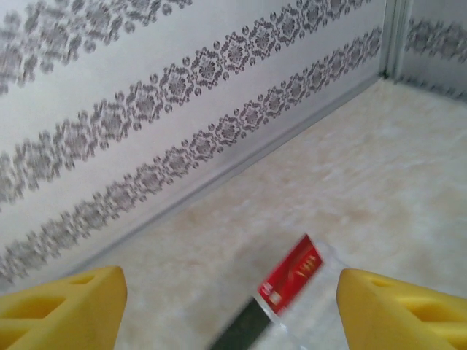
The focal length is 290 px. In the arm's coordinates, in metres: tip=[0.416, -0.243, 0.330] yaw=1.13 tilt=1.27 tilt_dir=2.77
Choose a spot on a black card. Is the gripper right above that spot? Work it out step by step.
Black card: at (241, 332)
Going straight down, the gripper lands: below the picture
Error right in the picture: about -0.034 m
Error up in the picture: about 0.053 m
Picture right, in the arm's axes = (cos(yaw), sin(yaw)) = (cos(1.13), sin(1.13)) = (0.427, 0.904)
Picture up, in the arm's axes = (-sin(yaw), cos(yaw)) = (-0.904, 0.427)
Move = error right * picture right + error up * picture up = -0.034 * (0.427, 0.904) + 0.053 * (-0.904, 0.427) = (-0.062, -0.008) m
Goal = tip + move = (0.416, -0.243) + (-0.062, -0.008) = (0.354, -0.251) m
Distance to move = sqrt((-0.062)^2 + (-0.008)^2) = 0.063 m
Lined up (within 0.02 m)? 0.063 >= 0.02, so no
